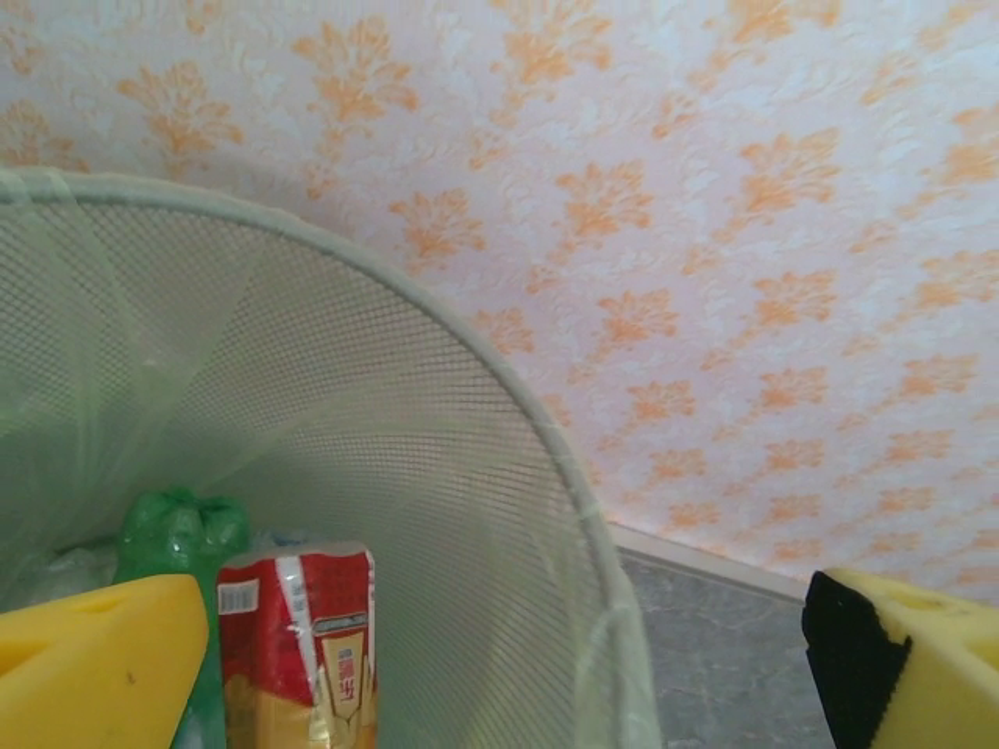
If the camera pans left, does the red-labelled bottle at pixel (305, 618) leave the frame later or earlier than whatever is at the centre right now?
later

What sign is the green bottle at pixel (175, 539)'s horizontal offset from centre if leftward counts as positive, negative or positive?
positive

